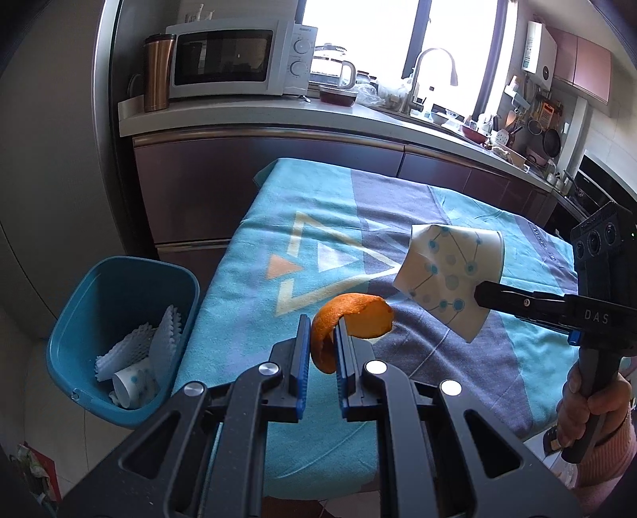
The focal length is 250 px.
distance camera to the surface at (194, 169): 0.498 metres
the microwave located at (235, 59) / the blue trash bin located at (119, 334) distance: 0.703 metres
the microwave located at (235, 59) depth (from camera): 0.482 metres
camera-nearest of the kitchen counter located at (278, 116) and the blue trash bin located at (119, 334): the blue trash bin
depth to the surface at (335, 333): 0.101 metres
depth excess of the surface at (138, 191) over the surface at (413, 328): 0.325 metres
